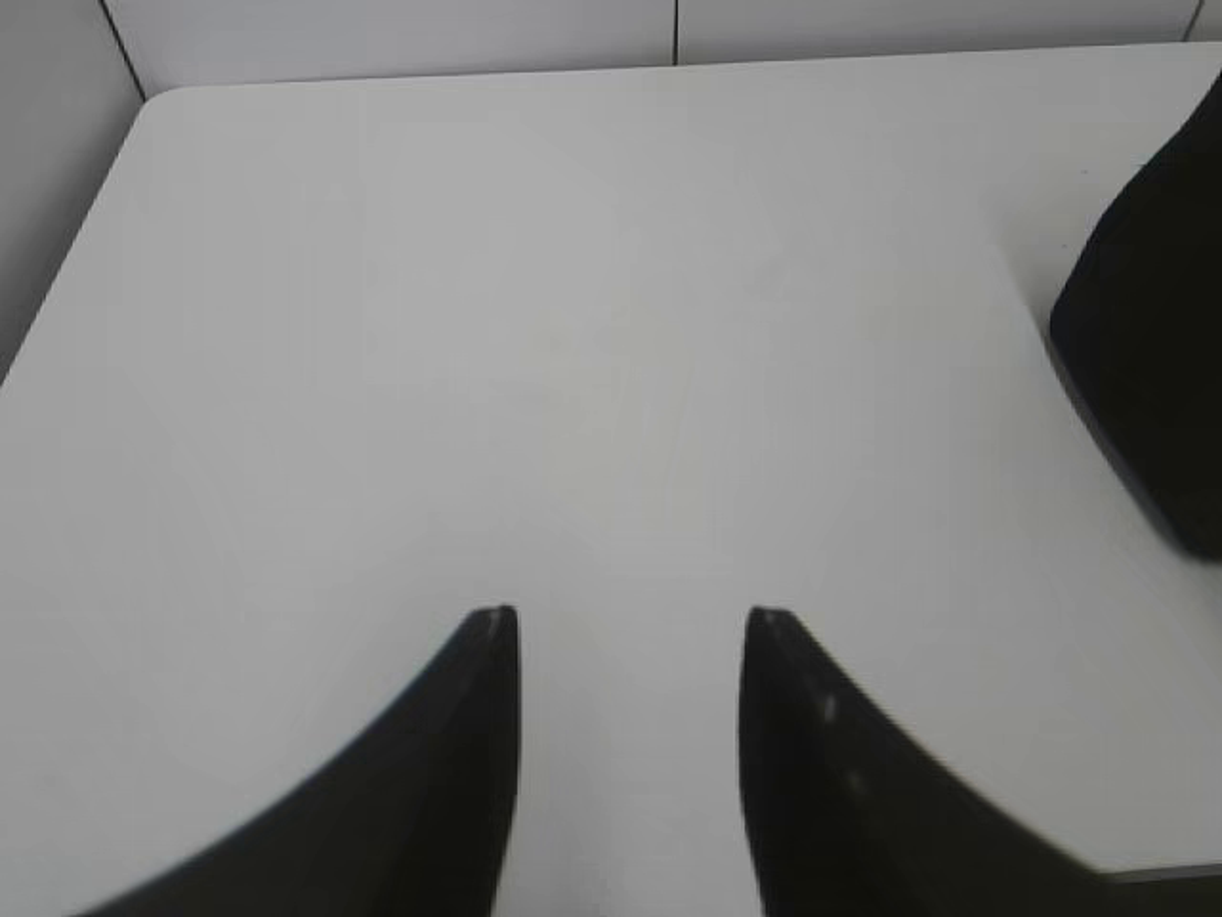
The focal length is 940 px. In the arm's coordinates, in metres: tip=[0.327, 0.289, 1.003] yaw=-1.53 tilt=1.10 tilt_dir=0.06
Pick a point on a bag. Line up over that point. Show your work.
Bag: at (1156, 365)
Where the gripper would land: below the image
Offset right in the image ~ 0.196 m
Offset up in the image ~ 0.204 m
Image right, in the arm's axes = (cos(yaw), sin(yaw)) = (cos(-1.53), sin(-1.53)) = (0.041, -0.999)
Image up, in the arm's axes = (-sin(yaw), cos(yaw)) = (0.999, 0.041)
Move = offset right * image right + offset up * image up = 0.196 * (0.041, -0.999) + 0.204 * (0.999, 0.041) = (0.212, -0.187) m
Target = tip + move = (0.327, 0.289) + (0.212, -0.187) = (0.539, 0.102) m
Length of the move = sqrt(0.212**2 + (-0.187)**2) = 0.283 m
Lined up before moving (within 0.02 m)? 0.283 >= 0.02, so no
